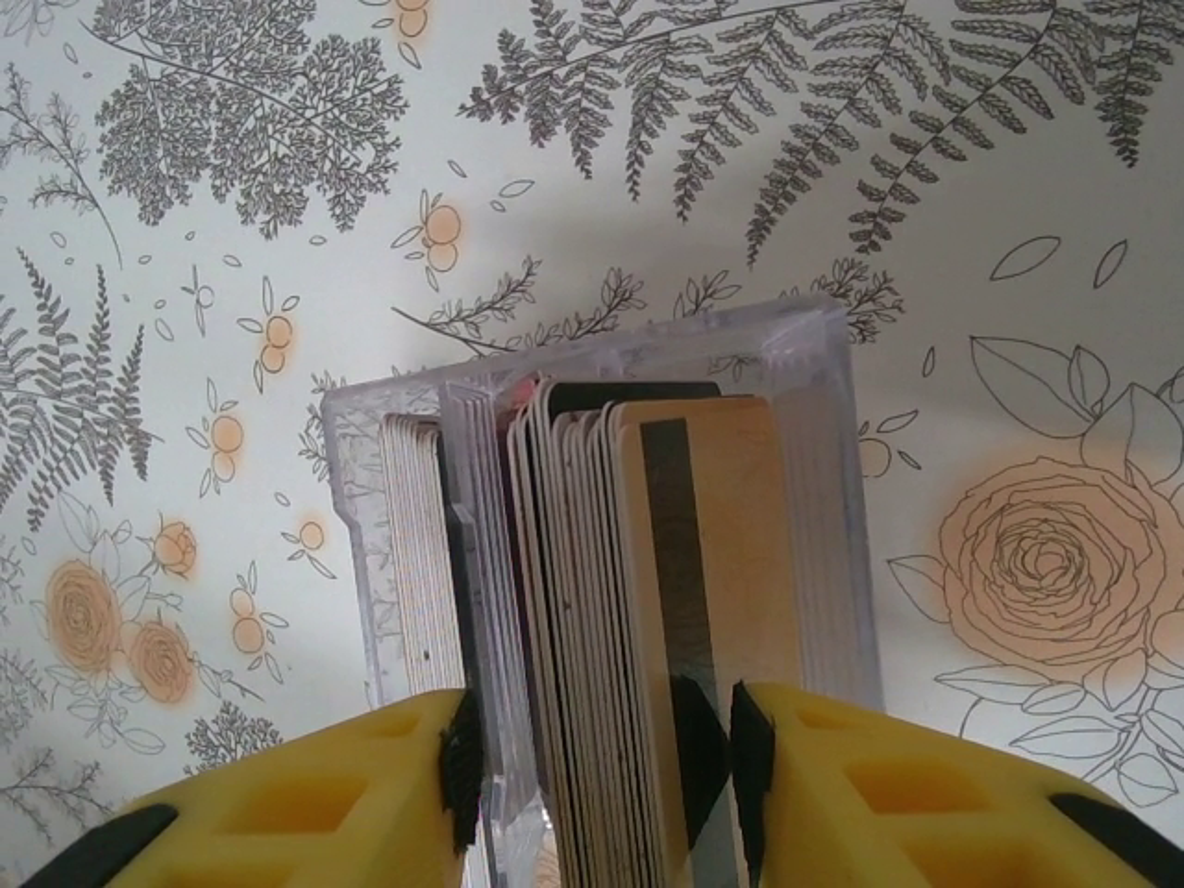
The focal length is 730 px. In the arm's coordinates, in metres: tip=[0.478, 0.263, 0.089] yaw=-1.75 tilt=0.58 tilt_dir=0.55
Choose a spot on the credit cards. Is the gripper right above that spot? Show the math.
Credit cards: at (609, 554)
Spot straight below the gripper: (606, 718)
Offset right in the image ≈ 0.002 m
Offset up in the image ≈ 0.023 m
Image right, in the arm's axes = (cos(yaw), sin(yaw)) = (cos(-1.75), sin(-1.75)) = (-0.178, -0.984)
Image up, in the arm's axes = (-sin(yaw), cos(yaw)) = (0.984, -0.178)
Move = offset right · image right + offset up · image up = 0.002 · (-0.178, -0.984) + 0.023 · (0.984, -0.178) = (0.022, -0.006) m
New position = tip + move = (0.478, 0.263) + (0.022, -0.006) = (0.500, 0.257) m
Length of the move = √(0.022² + (-0.006)²) = 0.023 m
Lined up (within 0.02 m)? 0.023 ≥ 0.02, so no
